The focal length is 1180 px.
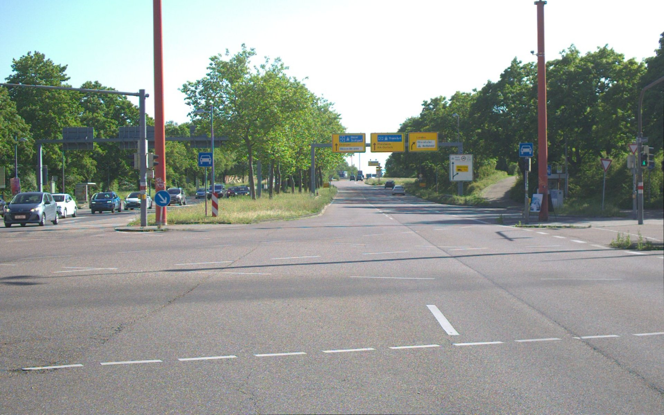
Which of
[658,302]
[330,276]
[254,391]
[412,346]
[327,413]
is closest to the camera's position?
[327,413]

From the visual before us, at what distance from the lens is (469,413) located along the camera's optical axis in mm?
8255

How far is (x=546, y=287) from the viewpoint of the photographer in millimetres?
18311

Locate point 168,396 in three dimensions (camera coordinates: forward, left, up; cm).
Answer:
(906, 123, -146)

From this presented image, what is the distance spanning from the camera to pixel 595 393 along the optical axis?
9.10m

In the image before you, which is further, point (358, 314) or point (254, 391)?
point (358, 314)

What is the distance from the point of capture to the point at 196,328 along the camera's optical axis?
515 inches

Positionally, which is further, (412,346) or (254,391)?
(412,346)

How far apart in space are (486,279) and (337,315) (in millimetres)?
6042

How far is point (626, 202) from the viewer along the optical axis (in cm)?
7307

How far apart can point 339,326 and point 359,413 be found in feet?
16.3

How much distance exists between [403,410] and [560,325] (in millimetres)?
5496

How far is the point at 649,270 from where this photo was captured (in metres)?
21.8

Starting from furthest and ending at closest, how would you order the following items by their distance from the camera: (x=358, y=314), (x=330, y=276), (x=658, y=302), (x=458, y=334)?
(x=330, y=276) → (x=658, y=302) → (x=358, y=314) → (x=458, y=334)

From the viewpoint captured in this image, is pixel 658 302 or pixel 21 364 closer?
pixel 21 364

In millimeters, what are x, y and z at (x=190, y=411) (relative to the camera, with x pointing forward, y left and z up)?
(8397, 991, -1468)

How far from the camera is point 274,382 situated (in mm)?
9692

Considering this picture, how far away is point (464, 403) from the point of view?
8.72 meters

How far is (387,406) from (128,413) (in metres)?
1.86

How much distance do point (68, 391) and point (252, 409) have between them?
171 cm

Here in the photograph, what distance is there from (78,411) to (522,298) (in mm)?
9474

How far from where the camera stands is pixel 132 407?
332 inches

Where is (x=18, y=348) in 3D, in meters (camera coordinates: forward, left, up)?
(11.59, 3.04, -1.41)
